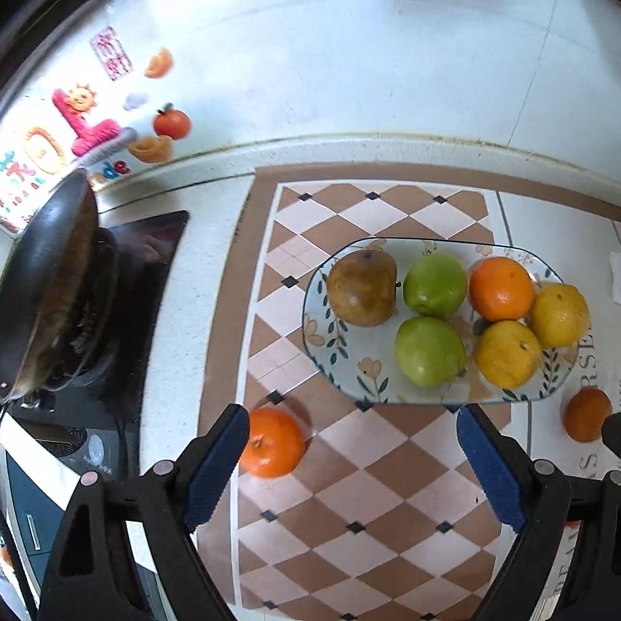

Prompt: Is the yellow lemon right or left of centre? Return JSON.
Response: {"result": "right"}

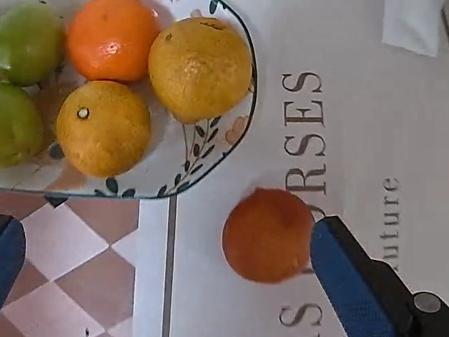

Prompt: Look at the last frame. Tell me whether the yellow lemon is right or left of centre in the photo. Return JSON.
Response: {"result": "left"}

